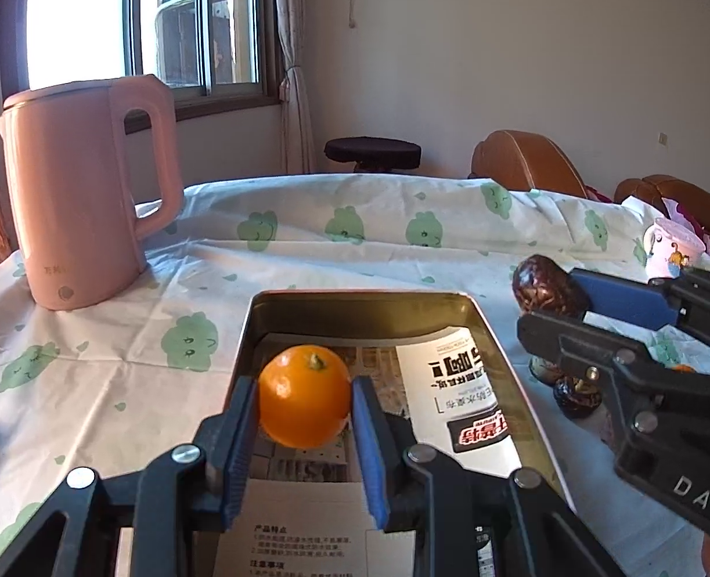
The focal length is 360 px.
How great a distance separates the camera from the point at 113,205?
27.0 cm

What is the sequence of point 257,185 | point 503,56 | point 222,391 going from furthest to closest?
point 503,56
point 257,185
point 222,391

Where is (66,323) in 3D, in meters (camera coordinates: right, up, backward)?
(-0.257, -0.031, -0.240)

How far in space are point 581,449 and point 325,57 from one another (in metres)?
2.630

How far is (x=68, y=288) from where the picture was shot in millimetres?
251

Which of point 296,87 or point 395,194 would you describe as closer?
point 395,194

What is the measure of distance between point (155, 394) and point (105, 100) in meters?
0.256

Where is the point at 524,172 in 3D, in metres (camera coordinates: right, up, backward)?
(0.687, 0.457, -1.249)

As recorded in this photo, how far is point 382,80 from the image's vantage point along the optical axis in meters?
2.161

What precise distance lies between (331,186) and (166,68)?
142.8 centimetres

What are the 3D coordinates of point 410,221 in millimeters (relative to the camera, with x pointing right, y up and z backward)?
(64, 77, -401)

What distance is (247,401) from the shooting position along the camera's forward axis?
9.8 cm

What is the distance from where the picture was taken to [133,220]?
300 millimetres

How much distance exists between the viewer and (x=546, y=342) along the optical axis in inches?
4.57

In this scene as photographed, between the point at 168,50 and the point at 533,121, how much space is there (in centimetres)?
226.6

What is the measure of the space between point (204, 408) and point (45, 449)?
0.113 meters

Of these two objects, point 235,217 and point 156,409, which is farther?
point 235,217

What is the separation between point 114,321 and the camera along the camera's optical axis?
0.252 meters

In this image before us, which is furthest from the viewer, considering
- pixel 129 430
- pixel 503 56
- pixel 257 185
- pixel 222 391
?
pixel 503 56

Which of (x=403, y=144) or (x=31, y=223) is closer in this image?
(x=31, y=223)

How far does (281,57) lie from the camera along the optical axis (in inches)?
75.02

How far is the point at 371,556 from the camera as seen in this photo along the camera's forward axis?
0.417ft

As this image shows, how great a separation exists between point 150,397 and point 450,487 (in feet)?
0.646
